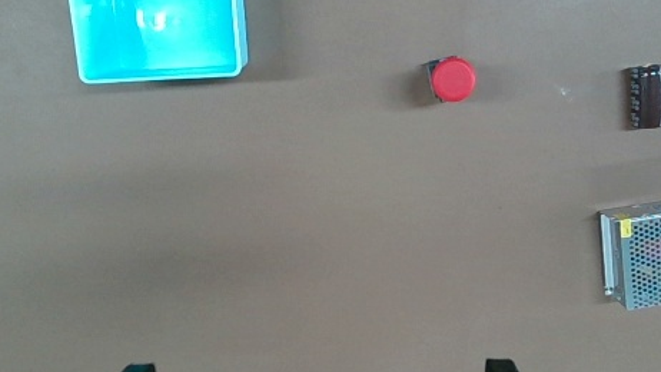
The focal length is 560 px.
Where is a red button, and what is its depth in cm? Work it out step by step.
Pixel: (455, 73)
Opposite edges: (431, 78), (475, 78)
Span in pixels = 475 - 431 = 44 px
True span ≈ 3.8 cm
Depth = focal length · true span / span in pixels = 560 · 3.8 / 44 = 48.4 cm
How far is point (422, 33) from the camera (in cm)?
55.1
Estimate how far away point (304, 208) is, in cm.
58.2
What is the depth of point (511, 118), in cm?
56.7
